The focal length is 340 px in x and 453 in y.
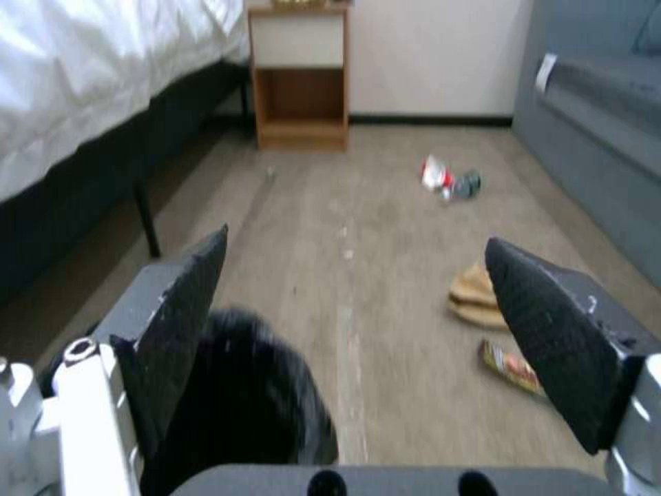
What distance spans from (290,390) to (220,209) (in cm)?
93.0

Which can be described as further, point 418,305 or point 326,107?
point 326,107

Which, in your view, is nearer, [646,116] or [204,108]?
[646,116]

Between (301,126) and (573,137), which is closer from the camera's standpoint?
(573,137)

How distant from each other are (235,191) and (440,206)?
2.412 ft

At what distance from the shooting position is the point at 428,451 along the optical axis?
562 millimetres

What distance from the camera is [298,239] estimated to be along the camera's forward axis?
1.015 metres

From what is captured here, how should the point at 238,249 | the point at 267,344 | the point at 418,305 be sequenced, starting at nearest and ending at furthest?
the point at 267,344
the point at 418,305
the point at 238,249

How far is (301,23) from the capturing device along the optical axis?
131.7 centimetres

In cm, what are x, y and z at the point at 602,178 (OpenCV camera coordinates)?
(80.6, -15.6, 98.8)

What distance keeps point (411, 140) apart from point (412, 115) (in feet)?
0.656

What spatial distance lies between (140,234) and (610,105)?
56.13 inches

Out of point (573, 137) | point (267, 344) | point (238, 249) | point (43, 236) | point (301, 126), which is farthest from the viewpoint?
point (301, 126)

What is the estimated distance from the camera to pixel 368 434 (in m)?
0.585

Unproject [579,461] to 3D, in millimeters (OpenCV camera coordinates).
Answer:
(407, 260, 545)

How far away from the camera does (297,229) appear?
1.053 metres

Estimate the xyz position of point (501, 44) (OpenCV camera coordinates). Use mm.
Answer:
(815, -726, 1591)

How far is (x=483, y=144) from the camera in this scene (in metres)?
1.564

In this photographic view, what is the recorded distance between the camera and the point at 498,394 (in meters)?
0.636

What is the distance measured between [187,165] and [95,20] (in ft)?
2.765

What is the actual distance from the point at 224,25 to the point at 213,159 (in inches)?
19.12

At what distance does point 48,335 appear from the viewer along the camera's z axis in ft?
2.449

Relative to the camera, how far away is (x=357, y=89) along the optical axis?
1725mm
